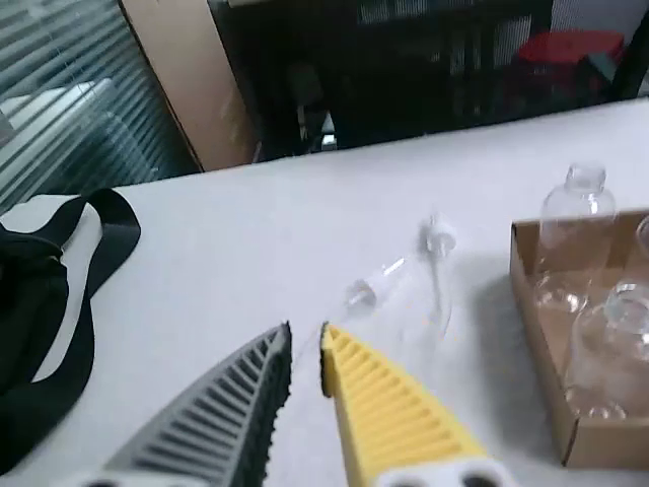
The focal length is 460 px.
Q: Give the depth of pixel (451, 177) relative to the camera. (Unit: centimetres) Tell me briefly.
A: The distance from the camera to pixel (451, 177) is 47.8 cm.
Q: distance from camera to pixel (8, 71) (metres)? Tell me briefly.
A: Seen from the camera, pixel (8, 71) lies at a depth of 0.728 m.
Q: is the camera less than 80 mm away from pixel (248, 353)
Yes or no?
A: No
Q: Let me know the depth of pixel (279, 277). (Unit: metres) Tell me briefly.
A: Looking through the camera, pixel (279, 277) is about 0.418 m away.
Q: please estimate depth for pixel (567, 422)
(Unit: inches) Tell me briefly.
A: The distance from the camera to pixel (567, 422) is 9.2 in.
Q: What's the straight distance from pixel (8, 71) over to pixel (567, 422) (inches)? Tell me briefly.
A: distance from pixel (8, 71) to pixel (567, 422) is roughly 34.6 in
